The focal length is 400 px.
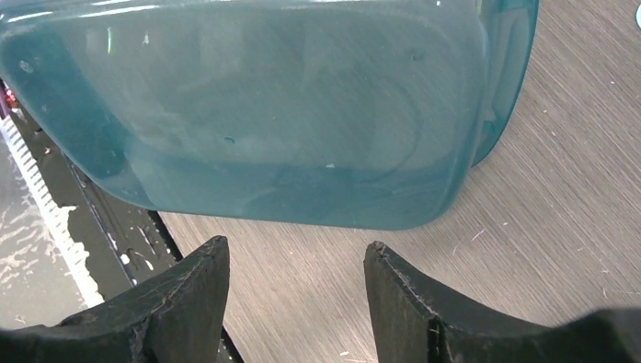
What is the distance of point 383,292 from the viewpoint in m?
0.114

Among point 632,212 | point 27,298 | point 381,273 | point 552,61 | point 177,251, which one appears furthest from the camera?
point 27,298

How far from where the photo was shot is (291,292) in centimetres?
40.0

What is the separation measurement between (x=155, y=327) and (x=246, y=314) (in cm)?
35.7

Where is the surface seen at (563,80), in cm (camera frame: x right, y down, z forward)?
(21.8, -9.1, 36.9)

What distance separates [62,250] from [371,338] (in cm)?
37.7

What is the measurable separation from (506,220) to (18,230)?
1.850ft

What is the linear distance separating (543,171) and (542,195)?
0.85 inches

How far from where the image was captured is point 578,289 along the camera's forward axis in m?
0.345

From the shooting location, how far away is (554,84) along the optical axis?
370 millimetres

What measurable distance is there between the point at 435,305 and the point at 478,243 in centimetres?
31.0

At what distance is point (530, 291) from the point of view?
0.353m

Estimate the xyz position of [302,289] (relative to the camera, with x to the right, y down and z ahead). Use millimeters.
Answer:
(-19, 109, 399)

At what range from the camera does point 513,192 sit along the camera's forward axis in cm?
36.6

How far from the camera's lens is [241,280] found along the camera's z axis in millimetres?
414

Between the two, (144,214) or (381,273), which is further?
(144,214)

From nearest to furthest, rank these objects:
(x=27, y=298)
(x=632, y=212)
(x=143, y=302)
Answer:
(x=143, y=302) → (x=632, y=212) → (x=27, y=298)

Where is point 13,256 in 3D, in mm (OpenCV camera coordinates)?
(-389, 95, 480)

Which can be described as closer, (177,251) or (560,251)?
(560,251)

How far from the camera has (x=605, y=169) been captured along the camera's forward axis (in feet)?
1.156

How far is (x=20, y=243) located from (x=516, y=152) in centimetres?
57.7

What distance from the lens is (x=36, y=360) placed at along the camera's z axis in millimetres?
43

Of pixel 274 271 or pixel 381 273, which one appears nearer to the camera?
pixel 381 273
